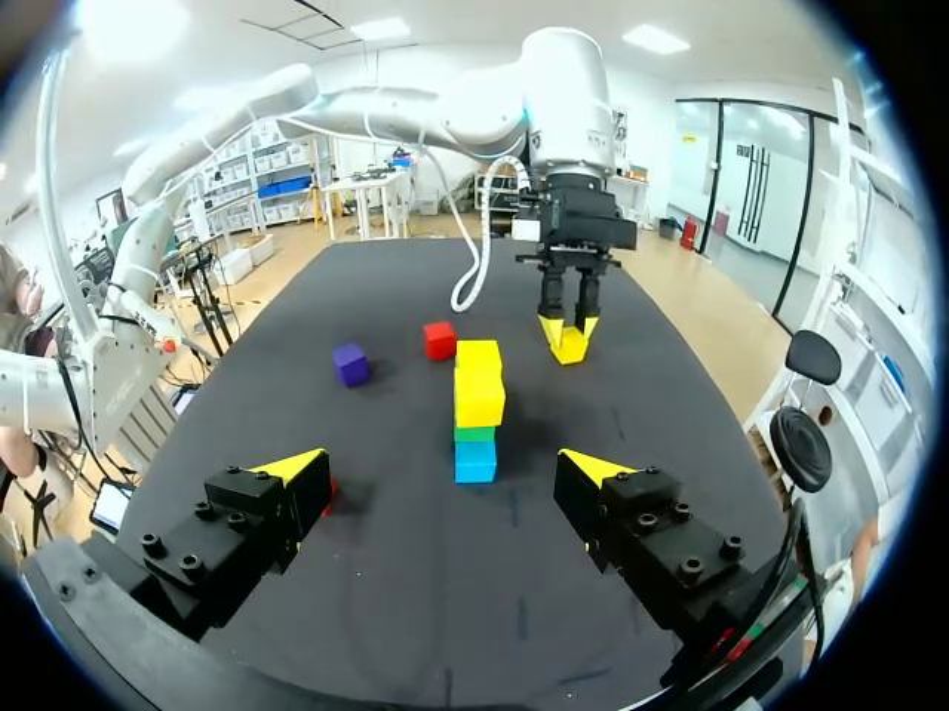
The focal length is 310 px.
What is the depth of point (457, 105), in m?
0.250
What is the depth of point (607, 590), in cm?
15.0
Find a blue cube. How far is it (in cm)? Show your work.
Position in the image: (476, 458)
Endpoints: (455, 462), (496, 462)
Size in the image = 496 - 455 = 41 px
Real size ~ 3.0 cm
Depth = focal length * real size / size in the image = 310 * 3.0 / 41 = 22.7 cm
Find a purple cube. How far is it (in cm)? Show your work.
Position in the image: (350, 362)
Endpoints: (343, 347), (360, 383)
Size in the image = sqrt((360 - 343)**2 + (383 - 347)**2) = 40 px
Real size ~ 4.3 cm
Depth = focal length * real size / size in the image = 310 * 4.3 / 40 = 33.3 cm
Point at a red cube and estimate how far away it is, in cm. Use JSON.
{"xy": [439, 334], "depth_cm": 35.1}
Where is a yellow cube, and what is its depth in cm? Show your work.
Position in the image: (479, 388)
Endpoints: (479, 369), (479, 427)
Size in the image = 427 - 369 = 58 px
Real size ~ 3.9 cm
Depth = focal length * real size / size in the image = 310 * 3.9 / 58 = 20.8 cm
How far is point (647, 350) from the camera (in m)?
0.371
